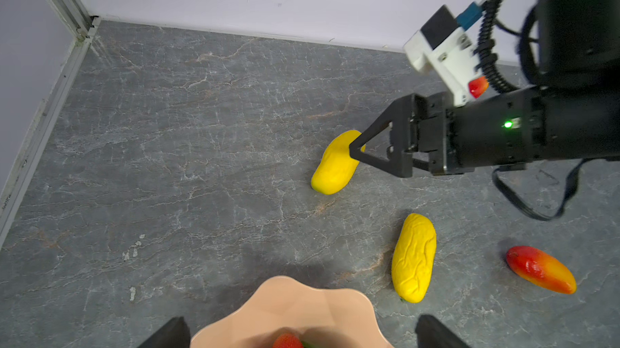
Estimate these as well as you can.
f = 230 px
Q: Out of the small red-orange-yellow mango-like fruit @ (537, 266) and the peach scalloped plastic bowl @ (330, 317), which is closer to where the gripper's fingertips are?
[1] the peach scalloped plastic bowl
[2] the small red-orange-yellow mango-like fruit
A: 1
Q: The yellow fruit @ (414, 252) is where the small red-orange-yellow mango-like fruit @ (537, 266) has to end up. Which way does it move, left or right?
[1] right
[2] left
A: 2
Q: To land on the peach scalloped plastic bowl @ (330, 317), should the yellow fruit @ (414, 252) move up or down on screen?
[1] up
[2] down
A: 2
